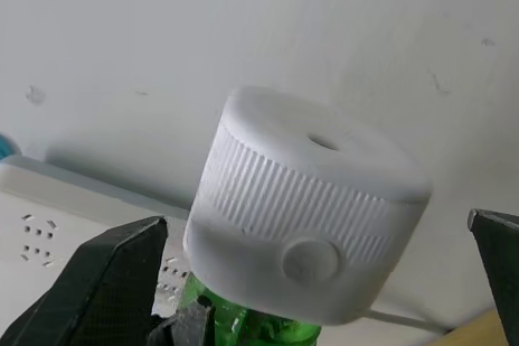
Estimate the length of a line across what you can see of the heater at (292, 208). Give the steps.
Actual size ~ 4.7 cm
Endpoints: (200, 178), (405, 246)
Apparent size = sqrt((405 - 200)**2 + (246 - 178)**2) = 216 px
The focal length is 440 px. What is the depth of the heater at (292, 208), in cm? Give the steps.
Depth = focal length * actual size / apparent size = 440 * 4.7 / 216 = 9.6 cm
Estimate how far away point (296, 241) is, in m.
0.090
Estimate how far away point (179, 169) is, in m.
0.275
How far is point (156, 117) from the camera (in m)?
0.249
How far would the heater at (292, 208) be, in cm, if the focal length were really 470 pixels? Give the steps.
Depth = focal length * actual size / apparent size = 470 * 4.7 / 216 = 10.2 cm
